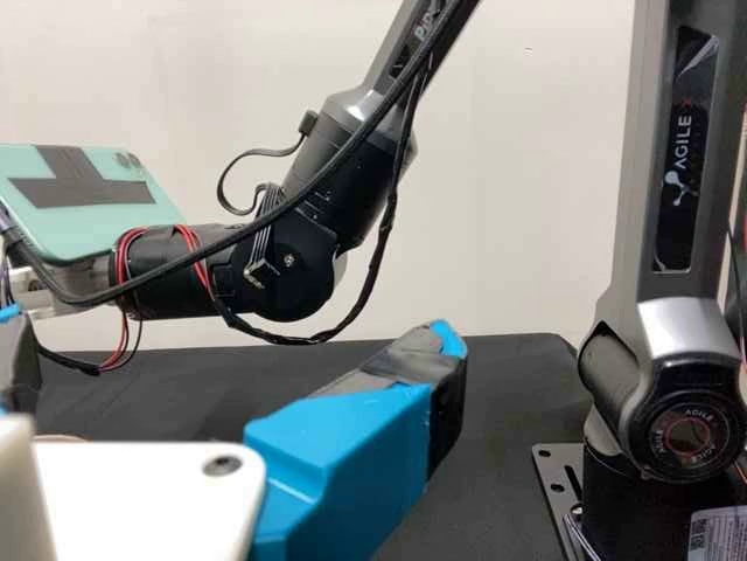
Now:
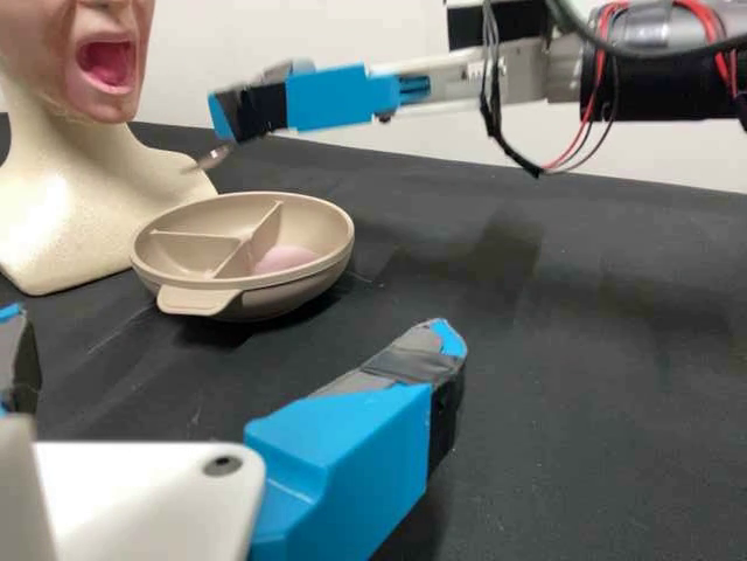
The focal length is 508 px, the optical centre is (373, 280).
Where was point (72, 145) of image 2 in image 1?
out of view
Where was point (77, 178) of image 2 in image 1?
out of view
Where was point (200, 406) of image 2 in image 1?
out of view
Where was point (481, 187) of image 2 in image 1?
[249, 372]
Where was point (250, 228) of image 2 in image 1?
out of view
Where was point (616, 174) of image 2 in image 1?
[368, 336]
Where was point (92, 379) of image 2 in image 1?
out of view
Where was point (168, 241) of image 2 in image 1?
out of view
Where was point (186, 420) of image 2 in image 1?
out of view
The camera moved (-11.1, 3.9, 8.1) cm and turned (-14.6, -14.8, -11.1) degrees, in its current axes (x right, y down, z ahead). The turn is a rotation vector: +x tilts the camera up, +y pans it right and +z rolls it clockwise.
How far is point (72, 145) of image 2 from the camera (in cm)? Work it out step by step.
Match in image 1: out of view, so can't triangulate
Depth by eye ≈ 43.7 cm
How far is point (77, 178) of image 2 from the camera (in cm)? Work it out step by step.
Match in image 1: out of view, so can't triangulate
Depth by eye ≈ 43.7 cm
